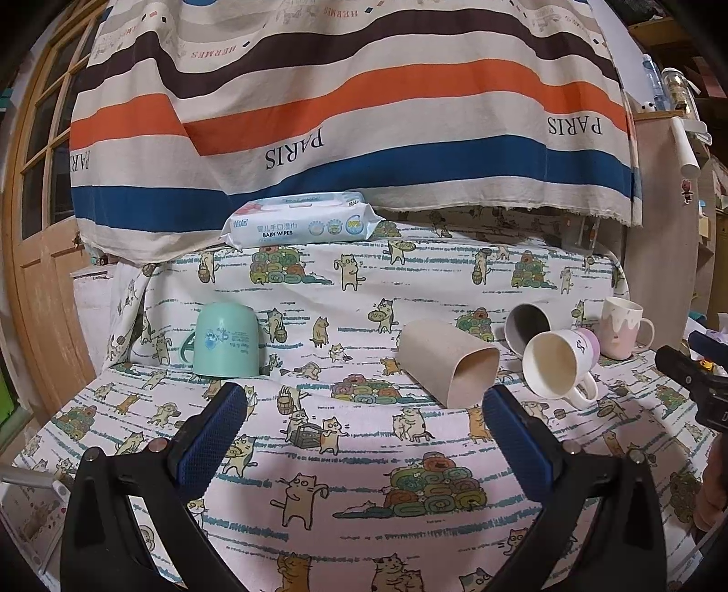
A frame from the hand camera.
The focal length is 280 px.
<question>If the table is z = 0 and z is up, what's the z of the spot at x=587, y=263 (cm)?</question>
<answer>13.1 cm</answer>
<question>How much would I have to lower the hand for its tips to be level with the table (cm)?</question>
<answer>11.1 cm</answer>
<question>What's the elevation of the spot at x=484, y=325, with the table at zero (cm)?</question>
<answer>1.8 cm</answer>
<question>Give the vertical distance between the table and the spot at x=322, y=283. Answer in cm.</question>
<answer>9.6 cm</answer>
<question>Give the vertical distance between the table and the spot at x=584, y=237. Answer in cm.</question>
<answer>18.0 cm</answer>
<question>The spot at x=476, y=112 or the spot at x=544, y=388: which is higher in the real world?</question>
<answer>the spot at x=476, y=112</answer>
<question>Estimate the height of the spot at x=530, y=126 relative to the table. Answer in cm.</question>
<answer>34.7 cm</answer>
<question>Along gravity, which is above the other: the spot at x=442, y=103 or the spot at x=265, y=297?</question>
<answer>the spot at x=442, y=103</answer>
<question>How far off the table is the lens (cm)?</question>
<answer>18.5 cm</answer>
